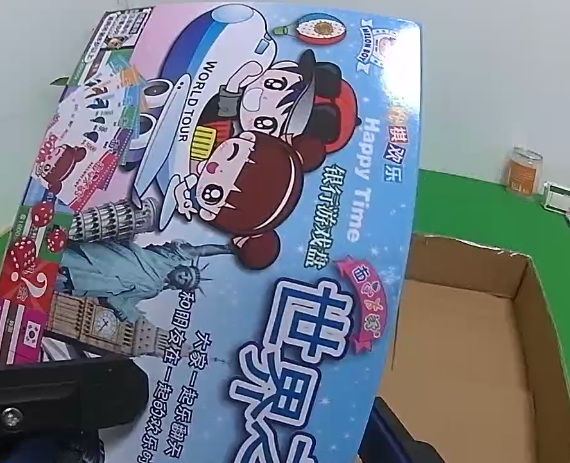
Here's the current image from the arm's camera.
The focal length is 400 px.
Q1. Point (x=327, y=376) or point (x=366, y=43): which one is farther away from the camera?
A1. Point (x=366, y=43)

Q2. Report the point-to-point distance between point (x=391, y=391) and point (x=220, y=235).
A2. 34.9 centimetres

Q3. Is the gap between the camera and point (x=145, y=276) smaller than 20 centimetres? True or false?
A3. True

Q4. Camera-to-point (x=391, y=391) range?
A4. 38.2 centimetres

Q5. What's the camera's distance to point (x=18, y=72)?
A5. 77.2 centimetres

